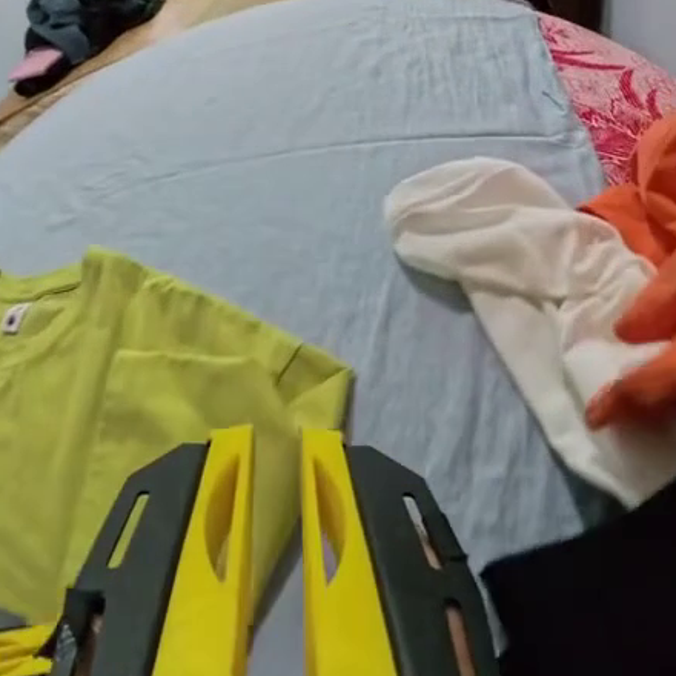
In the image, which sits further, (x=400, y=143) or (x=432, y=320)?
(x=400, y=143)

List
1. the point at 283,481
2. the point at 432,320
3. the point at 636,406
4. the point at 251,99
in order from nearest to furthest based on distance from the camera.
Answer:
the point at 636,406 < the point at 283,481 < the point at 432,320 < the point at 251,99

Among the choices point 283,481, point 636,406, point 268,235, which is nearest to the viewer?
point 636,406

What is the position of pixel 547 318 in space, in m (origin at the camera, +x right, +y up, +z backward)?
(0.151, 0.020, -0.297)

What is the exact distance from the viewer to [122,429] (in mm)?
333

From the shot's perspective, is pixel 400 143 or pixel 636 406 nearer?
pixel 636 406

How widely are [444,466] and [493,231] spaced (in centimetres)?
17.4

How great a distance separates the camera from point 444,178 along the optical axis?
336mm

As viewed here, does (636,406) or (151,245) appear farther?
(151,245)

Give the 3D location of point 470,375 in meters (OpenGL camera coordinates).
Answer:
(0.097, -0.024, -0.308)

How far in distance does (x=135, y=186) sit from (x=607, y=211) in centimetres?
51.4

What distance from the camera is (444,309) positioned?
1.109 feet

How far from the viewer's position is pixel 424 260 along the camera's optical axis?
0.337 metres

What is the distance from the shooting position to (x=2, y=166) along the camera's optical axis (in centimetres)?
70.9

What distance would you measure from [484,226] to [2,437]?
507mm

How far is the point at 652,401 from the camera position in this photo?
0.154m

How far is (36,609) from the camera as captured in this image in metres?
0.267

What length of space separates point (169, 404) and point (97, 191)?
1.256 ft

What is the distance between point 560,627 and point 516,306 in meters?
0.221

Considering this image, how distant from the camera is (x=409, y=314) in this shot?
0.341 metres

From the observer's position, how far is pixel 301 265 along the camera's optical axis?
0.385m

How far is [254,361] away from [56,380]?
229mm

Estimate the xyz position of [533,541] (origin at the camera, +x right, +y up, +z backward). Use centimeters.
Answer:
(13.3, -12.4, -24.4)
